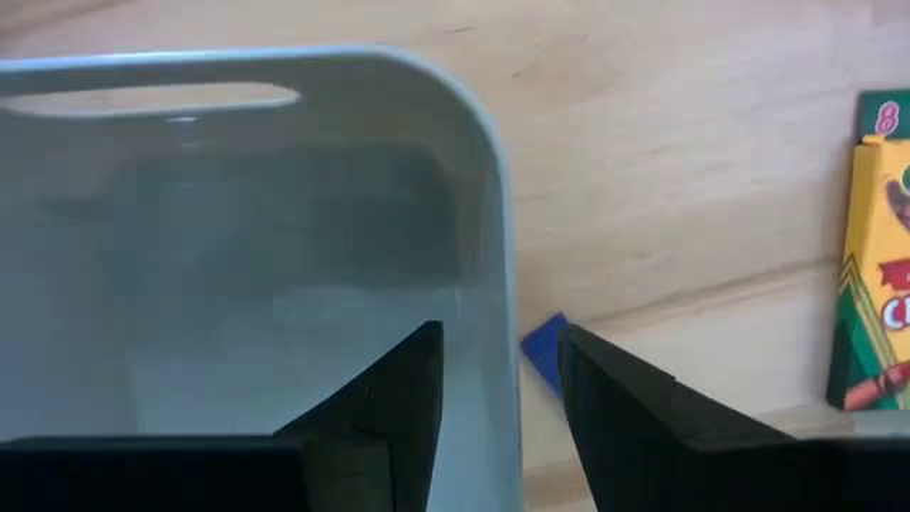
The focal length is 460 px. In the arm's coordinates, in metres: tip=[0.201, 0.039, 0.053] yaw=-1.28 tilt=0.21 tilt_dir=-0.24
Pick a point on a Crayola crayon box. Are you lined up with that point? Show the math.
Crayola crayon box: at (870, 356)
Where the gripper would land: (471, 288)
Error right in the picture ~ 0.145 m
Error up in the picture ~ -0.026 m
Picture right, in the arm's axes = (cos(yaw), sin(yaw)) = (cos(-1.28), sin(-1.28)) = (0.287, -0.958)
Picture up, in the arm's axes = (-sin(yaw), cos(yaw)) = (0.958, 0.287)
Move = error right * picture right + error up * picture up = 0.145 * (0.287, -0.958) + (-0.026) * (0.958, 0.287) = (0.017, -0.146) m
Target = tip + move = (0.201, 0.039) + (0.017, -0.146) = (0.218, -0.107) m
Distance to move = sqrt(0.017**2 + (-0.146)**2) = 0.147 m
Lined up (within 0.02 m)? 0.147 >= 0.02, so no
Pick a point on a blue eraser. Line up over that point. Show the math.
Blue eraser: at (538, 343)
Where the gripper would land: (471, 288)
Error right in the picture ~ 0.024 m
Error up in the picture ~ -0.021 m
Picture right, in the arm's axes = (cos(yaw), sin(yaw)) = (cos(-1.28), sin(-1.28)) = (0.287, -0.958)
Picture up, in the arm's axes = (-sin(yaw), cos(yaw)) = (0.958, 0.287)
Move = error right * picture right + error up * picture up = 0.024 * (0.287, -0.958) + (-0.021) * (0.958, 0.287) = (-0.013, -0.029) m
Target = tip + move = (0.201, 0.039) + (-0.013, -0.029) = (0.188, 0.010) m
Distance to move = sqrt((-0.013)**2 + (-0.029)**2) = 0.032 m
Lined up before the move (within 0.02 m)? 0.032 >= 0.02, so no
